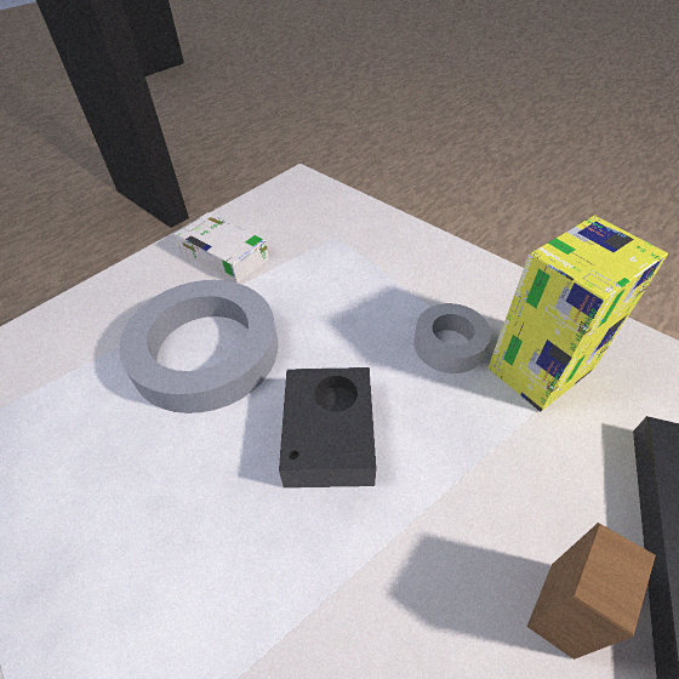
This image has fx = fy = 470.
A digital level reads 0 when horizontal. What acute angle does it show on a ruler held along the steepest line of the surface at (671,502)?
0°.
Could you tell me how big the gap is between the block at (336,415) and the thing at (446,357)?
4.9 centimetres.
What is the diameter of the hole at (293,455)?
0.6 centimetres.
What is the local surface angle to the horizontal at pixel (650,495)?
89°.
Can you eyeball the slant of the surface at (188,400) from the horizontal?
90°.
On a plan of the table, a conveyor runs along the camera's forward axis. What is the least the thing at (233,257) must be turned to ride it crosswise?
37°.
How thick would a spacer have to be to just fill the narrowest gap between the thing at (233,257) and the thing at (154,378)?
2.3 centimetres.
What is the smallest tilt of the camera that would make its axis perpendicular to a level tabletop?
41°.
